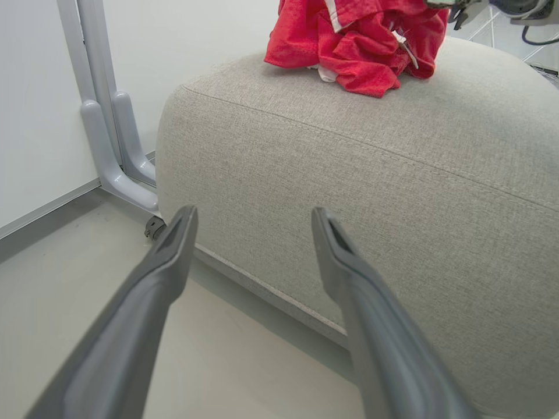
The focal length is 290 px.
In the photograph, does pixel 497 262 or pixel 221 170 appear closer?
pixel 497 262

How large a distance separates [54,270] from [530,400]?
0.653 m

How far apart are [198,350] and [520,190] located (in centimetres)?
40.8

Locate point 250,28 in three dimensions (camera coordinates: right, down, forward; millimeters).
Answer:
(-85, -552, 840)

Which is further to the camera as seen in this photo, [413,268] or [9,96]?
[9,96]

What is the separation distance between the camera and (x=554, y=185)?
235 millimetres

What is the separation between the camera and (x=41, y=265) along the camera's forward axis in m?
0.454

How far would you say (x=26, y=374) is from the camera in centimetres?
33.2

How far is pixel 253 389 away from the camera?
0.383 metres

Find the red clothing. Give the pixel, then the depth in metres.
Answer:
(356,41), 0.283 metres

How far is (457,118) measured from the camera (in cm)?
27.7

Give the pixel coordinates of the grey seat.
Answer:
(397, 191)

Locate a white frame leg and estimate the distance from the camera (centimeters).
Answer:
(105, 116), 51.1 centimeters

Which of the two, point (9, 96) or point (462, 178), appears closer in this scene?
point (462, 178)

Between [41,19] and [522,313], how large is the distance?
653 mm

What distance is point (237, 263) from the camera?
38.2 centimetres

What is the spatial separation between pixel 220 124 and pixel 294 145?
0.293 feet

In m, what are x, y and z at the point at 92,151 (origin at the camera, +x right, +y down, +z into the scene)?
(-0.361, -0.113, 0.512)

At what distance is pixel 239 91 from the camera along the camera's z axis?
312mm

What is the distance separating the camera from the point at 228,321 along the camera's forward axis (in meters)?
0.447
